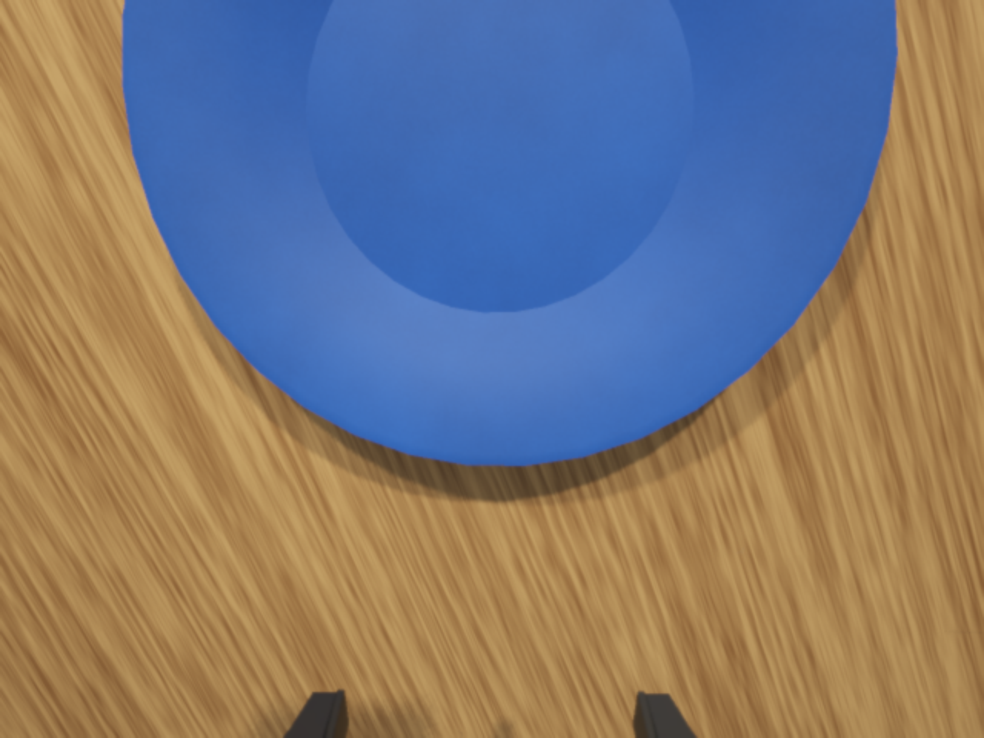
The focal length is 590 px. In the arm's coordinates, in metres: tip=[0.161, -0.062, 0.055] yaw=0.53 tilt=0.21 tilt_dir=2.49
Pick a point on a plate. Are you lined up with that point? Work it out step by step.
Plate: pixel (506, 199)
Where the gripper would land: (514, 489)
Offset right in the image ≈ -0.003 m
Offset up in the image ≈ 0.085 m
Image right, in the arm's axes = (cos(yaw), sin(yaw)) = (cos(0.53), sin(0.53)) = (0.863, 0.506)
Image up, in the arm's axes = (-sin(yaw), cos(yaw)) = (-0.506, 0.863)
Move = offset right × image right + offset up × image up = -0.003 × (0.863, 0.506) + 0.085 × (-0.506, 0.863) = (-0.046, 0.072) m
New position = tip + move = (0.161, -0.062) + (-0.046, 0.072) = (0.115, 0.010) m
Length of the move = √((-0.046)² + 0.072²) = 0.085 m
Lined up (within 0.02 m)? 0.085 ≥ 0.02, so no
